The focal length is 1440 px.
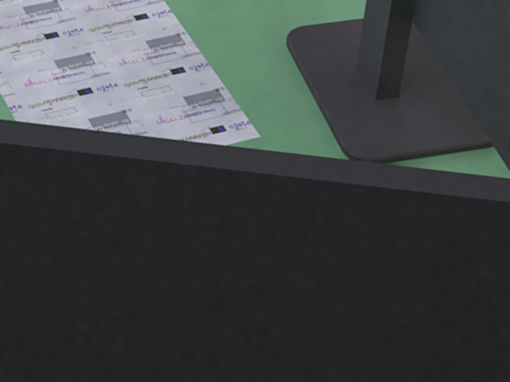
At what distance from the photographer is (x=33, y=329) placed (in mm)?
890

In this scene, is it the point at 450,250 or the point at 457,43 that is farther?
the point at 457,43

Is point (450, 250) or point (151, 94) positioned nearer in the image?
point (450, 250)

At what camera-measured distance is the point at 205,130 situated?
1.38m

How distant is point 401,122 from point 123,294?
59.2cm

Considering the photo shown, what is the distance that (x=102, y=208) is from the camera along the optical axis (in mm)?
817

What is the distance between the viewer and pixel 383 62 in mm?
1388

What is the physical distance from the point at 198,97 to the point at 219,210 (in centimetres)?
62.0

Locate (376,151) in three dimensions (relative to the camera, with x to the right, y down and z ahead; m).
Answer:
(0.115, -0.037, 1.361)

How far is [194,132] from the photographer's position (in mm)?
1379

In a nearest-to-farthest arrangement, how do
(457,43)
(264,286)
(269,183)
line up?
1. (269,183)
2. (264,286)
3. (457,43)

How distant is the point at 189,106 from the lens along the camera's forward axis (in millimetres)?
1408

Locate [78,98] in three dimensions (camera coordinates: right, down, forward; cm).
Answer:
(-17.2, -9.1, 140.5)

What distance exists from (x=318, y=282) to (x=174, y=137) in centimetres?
55.4

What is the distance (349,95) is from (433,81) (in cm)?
9.1

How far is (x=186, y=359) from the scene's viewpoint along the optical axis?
0.90m

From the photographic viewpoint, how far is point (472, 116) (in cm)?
141.2
